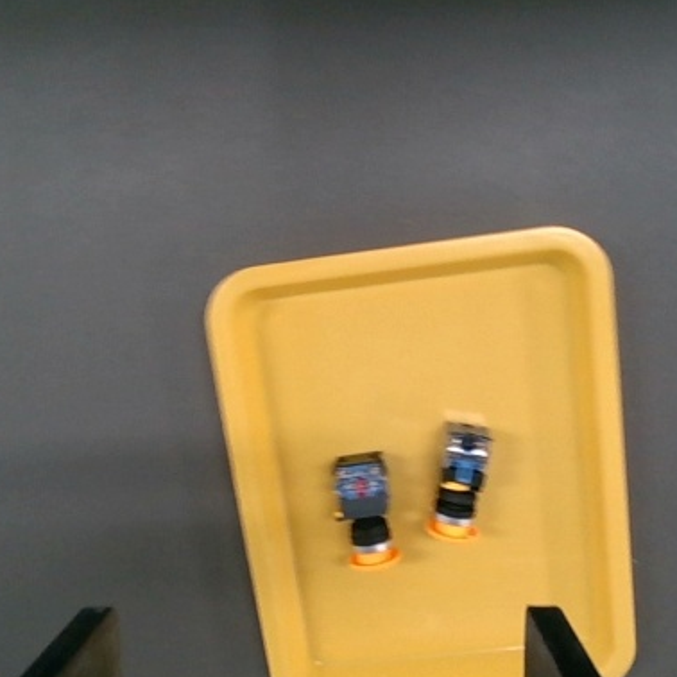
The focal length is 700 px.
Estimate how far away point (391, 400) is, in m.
0.496
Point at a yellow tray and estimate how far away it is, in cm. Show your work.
Pixel: (346, 353)
Edge pixels: (238, 502), (621, 450)
Size in pixels = √((621 - 238)² + (502 - 450)²) = 387 px
Actual size ≈ 26.8 cm
Depth = focal length × actual size / size in pixels = 700 × 26.8 / 387 = 48.5 cm
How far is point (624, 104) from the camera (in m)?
0.450
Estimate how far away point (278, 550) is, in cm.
50.9
